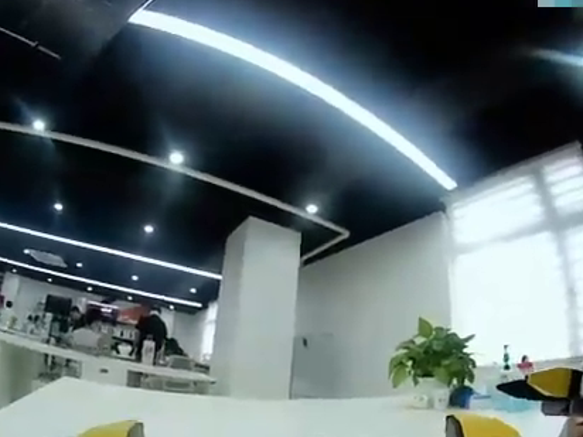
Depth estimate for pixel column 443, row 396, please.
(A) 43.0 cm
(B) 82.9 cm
B

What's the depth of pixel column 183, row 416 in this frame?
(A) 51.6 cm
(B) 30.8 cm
A

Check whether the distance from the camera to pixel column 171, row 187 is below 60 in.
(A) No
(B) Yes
A

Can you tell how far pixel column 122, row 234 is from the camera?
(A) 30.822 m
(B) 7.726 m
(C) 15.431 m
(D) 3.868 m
D

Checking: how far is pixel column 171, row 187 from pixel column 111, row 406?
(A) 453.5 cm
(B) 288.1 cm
B

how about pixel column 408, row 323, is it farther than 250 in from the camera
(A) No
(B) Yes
A

